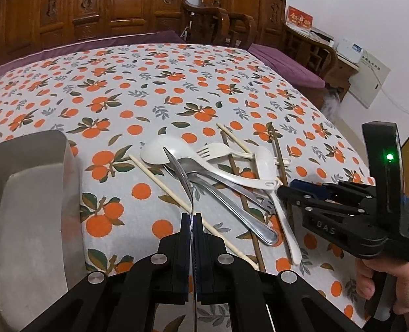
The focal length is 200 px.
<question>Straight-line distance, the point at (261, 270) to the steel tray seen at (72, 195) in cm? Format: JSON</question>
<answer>{"answer_cm": 19.9}</answer>
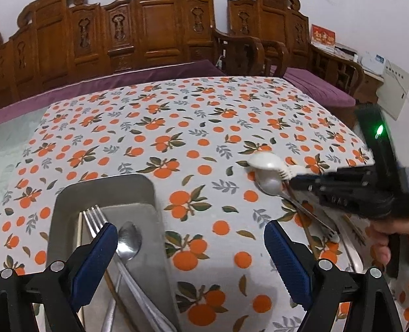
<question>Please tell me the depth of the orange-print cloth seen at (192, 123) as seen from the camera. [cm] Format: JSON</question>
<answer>{"answer_cm": 40.9}</answer>
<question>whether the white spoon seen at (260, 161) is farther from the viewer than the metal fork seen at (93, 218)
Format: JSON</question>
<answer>{"answer": true}</answer>
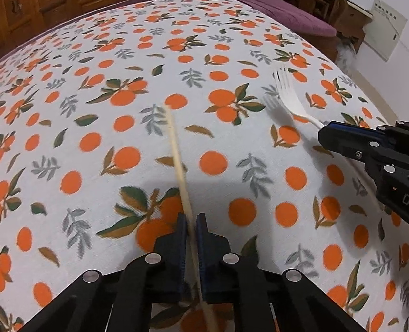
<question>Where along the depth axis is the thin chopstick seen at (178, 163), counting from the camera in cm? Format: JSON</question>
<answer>{"answer_cm": 15.1}</answer>
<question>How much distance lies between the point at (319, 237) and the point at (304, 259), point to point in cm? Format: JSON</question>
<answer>{"answer_cm": 2.2}</answer>
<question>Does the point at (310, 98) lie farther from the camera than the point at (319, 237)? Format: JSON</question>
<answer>{"answer": true}</answer>
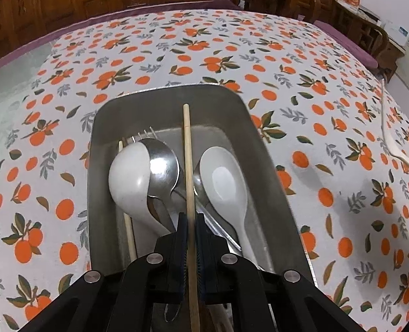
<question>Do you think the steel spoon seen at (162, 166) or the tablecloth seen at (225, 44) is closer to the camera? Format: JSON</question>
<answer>{"answer": "steel spoon"}</answer>
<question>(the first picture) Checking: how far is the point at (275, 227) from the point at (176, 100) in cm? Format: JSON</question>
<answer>{"answer_cm": 25.3}</answer>
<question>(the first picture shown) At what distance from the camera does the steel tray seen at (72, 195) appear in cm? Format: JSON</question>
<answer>{"answer_cm": 16.1}</answer>
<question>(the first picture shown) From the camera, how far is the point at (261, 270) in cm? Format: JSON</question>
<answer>{"answer_cm": 17.7}</answer>
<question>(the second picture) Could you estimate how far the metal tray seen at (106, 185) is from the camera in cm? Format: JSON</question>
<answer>{"answer_cm": 22.1}</answer>
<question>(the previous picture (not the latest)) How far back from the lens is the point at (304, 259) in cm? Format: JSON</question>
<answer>{"answer_cm": 11.9}</answer>
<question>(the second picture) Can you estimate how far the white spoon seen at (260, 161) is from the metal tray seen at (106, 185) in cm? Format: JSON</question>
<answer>{"answer_cm": 21.0}</answer>
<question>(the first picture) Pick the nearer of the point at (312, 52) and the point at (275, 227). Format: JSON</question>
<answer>{"answer": "point at (275, 227)"}</answer>
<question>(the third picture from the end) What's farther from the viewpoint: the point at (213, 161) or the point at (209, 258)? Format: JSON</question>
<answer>{"answer": "point at (213, 161)"}</answer>
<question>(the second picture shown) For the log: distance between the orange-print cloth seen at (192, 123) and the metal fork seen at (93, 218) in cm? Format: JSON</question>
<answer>{"answer_cm": 26.6}</answer>
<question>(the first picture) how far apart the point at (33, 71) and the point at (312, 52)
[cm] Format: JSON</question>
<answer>{"answer_cm": 149.2}</answer>
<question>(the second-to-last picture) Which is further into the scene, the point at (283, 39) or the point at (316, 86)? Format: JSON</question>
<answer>{"answer": "point at (283, 39)"}</answer>
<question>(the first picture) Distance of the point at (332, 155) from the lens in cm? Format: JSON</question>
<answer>{"answer_cm": 33.7}</answer>
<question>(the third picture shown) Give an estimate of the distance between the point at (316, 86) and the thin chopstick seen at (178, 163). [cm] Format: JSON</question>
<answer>{"answer_cm": 20.6}</answer>
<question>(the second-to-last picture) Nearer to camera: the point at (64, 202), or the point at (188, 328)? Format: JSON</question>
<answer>{"answer": "point at (188, 328)"}</answer>
